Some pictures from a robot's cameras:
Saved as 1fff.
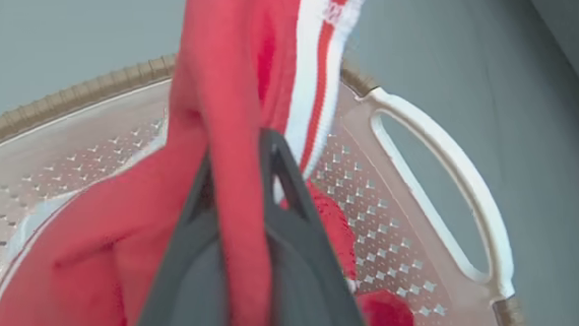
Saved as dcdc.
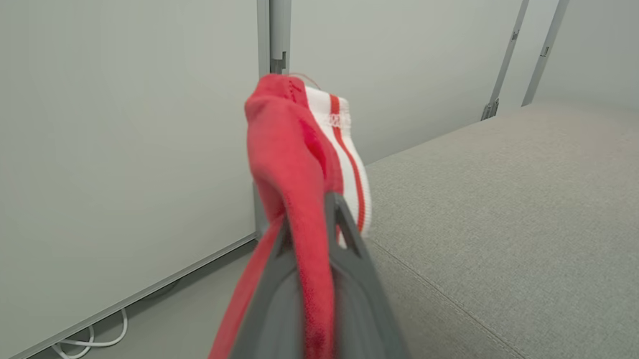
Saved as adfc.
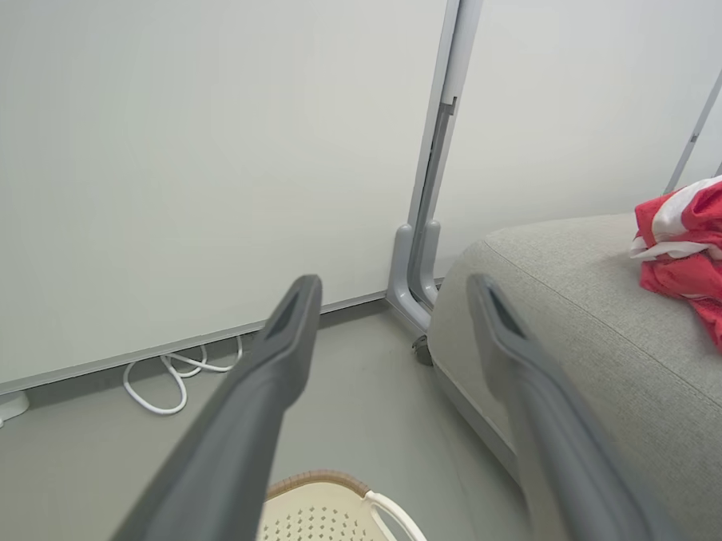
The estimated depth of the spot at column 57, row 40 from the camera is 43.6 centimeters.
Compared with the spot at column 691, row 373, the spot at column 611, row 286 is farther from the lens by 10.2 centimeters.
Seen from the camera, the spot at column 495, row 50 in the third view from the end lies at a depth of 47.4 centimeters.
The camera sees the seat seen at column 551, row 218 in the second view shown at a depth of 48.8 centimeters.
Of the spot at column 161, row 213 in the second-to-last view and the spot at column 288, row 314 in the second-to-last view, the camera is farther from the spot at column 161, row 213 in the second-to-last view.
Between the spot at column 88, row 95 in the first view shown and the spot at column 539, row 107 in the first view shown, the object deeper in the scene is the spot at column 539, row 107 in the first view shown.
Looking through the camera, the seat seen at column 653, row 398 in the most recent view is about 33.9 centimeters away.
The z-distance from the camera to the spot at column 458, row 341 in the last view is 58.1 centimeters.
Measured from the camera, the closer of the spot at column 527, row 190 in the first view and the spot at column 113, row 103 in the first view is the spot at column 113, row 103 in the first view.
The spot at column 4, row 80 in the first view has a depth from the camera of 38.5 centimeters.
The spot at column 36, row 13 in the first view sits 40.7 centimeters from the camera.
